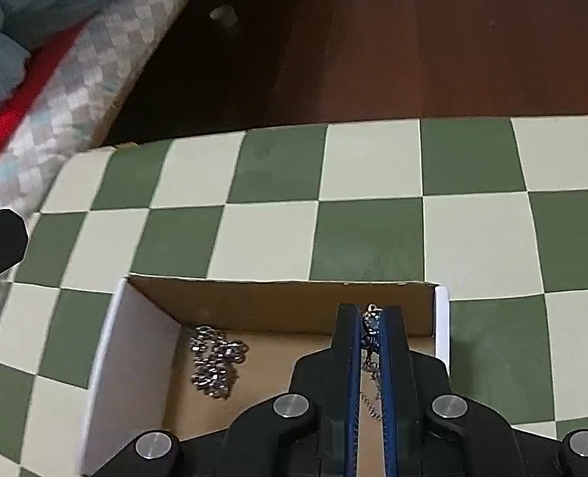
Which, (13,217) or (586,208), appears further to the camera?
(586,208)

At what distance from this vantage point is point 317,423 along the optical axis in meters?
0.073

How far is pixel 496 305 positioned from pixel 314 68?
3.310 ft

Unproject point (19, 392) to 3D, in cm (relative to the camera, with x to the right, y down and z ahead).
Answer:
(-24.0, 13.3, 31.2)

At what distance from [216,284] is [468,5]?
4.200 feet

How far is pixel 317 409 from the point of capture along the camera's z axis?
75mm

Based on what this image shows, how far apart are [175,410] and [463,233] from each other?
0.224 metres

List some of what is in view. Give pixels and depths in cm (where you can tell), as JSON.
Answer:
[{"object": "thin silver necklace", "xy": [372, 318]}, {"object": "bunched silver chain", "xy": [213, 358]}, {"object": "open cardboard box", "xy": [104, 364], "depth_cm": 22.4}]

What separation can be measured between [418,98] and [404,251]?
79.4 cm

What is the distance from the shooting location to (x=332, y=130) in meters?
0.359

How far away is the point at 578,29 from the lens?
97.0 cm

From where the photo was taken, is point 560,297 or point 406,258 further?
point 406,258

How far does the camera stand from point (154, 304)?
0.890 ft

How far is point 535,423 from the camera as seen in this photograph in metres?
0.207

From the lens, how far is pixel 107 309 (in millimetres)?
330

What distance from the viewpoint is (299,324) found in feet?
0.848

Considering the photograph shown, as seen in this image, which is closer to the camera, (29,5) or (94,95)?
(29,5)

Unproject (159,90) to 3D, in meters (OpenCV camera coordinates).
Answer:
(-0.420, -0.436, 1.259)
